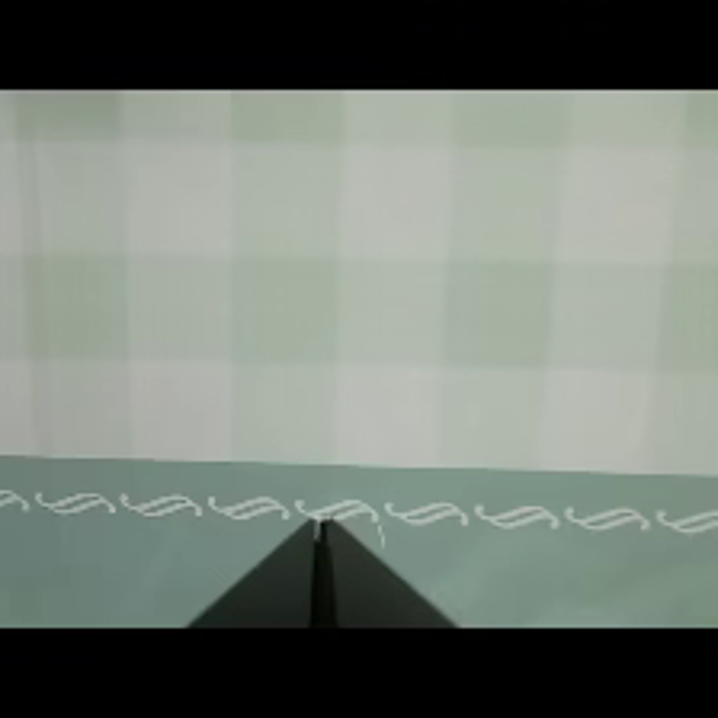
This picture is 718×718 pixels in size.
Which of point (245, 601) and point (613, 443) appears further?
point (613, 443)

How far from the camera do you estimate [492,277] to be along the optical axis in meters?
0.280

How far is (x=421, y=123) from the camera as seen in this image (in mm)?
270

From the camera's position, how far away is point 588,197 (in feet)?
0.892

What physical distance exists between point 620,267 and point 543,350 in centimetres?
4.1

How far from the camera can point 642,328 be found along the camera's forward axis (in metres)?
0.281

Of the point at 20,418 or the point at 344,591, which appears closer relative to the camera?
the point at 344,591

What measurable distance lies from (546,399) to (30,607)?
234mm

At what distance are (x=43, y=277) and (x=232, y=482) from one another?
11.1 centimetres

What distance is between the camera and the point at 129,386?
0.297 m

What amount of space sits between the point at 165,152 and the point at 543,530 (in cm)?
21.1

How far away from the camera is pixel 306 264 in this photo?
0.929 feet

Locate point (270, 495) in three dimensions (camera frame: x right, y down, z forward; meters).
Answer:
(-0.017, 0.040, 0.303)

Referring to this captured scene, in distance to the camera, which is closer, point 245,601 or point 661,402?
point 245,601

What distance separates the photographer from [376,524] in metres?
0.303

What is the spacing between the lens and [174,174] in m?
0.278

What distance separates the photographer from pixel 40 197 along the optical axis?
0.283 meters

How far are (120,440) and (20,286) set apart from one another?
0.237 ft

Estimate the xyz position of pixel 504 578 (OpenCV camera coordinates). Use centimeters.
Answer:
(8.0, 7.4, 30.3)

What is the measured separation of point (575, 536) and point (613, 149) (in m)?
0.150

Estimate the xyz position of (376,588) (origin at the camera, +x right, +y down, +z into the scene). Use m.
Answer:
(0.013, 0.038, 0.148)
